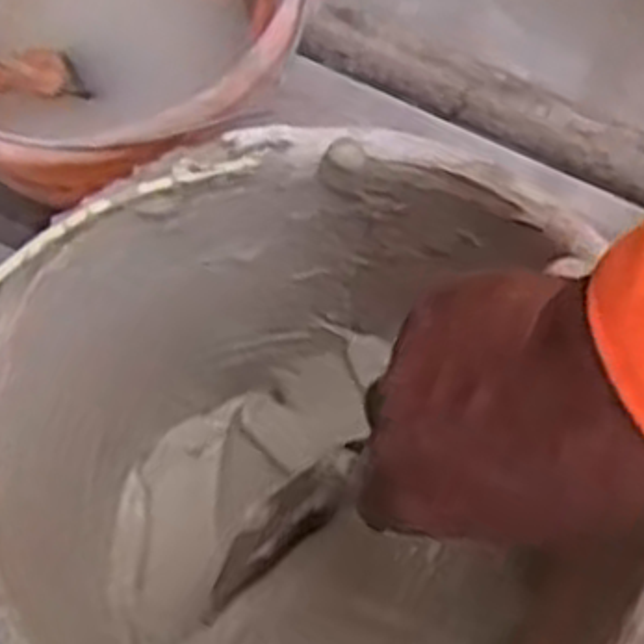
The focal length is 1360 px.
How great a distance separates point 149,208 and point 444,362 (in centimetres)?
16.8

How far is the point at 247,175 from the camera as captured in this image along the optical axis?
1.833 feet

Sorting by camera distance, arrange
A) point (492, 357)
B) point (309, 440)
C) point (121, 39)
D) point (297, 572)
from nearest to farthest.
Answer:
point (492, 357)
point (297, 572)
point (309, 440)
point (121, 39)

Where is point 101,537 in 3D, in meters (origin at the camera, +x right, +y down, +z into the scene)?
(-0.102, 0.100, 0.633)

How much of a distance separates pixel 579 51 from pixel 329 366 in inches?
51.02

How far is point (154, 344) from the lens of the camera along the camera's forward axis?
64.6 cm

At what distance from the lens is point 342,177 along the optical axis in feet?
1.875

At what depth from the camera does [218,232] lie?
588 mm

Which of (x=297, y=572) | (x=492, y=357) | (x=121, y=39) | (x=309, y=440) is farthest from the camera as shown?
(x=121, y=39)

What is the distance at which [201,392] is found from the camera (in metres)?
0.696

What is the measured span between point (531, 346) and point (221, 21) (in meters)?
0.387

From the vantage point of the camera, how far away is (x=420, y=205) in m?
0.583

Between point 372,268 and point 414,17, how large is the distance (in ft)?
4.174

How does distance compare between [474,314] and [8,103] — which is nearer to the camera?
[474,314]

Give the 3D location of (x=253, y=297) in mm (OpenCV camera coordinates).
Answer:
(-32, -11, 639)

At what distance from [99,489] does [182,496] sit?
0.063m

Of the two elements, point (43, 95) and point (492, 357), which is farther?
point (43, 95)

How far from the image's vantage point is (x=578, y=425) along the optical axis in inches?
15.86

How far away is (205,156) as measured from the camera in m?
0.553

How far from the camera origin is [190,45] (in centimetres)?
73.8

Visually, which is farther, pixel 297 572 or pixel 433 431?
pixel 297 572

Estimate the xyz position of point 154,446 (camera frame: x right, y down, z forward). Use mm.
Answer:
(-85, 63, 691)

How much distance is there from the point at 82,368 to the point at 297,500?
13.1 centimetres
